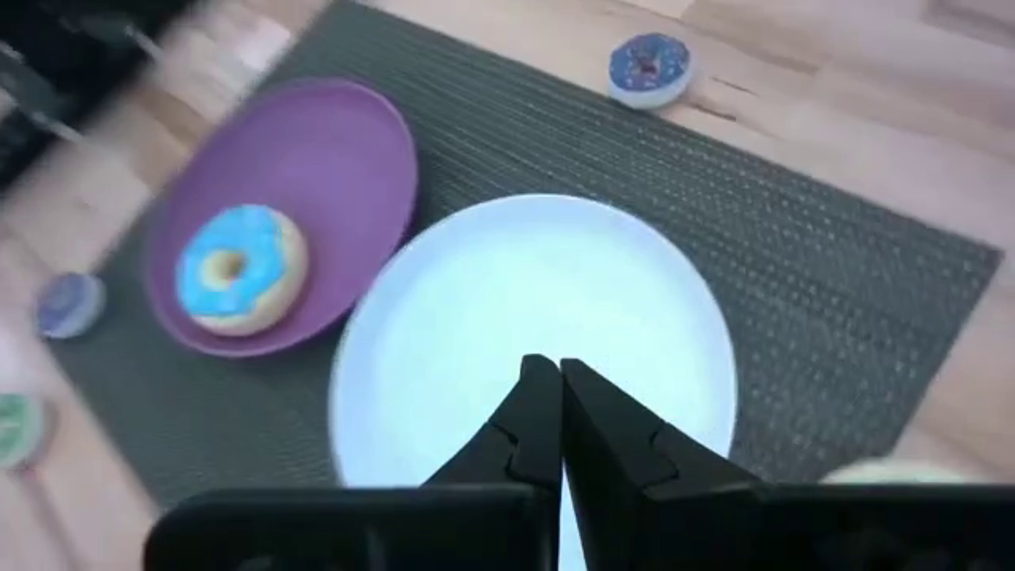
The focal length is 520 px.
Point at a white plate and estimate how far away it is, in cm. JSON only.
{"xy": [474, 318], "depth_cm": 28.3}
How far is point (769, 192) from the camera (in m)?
0.267
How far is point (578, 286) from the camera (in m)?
0.272
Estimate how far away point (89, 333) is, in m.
0.378
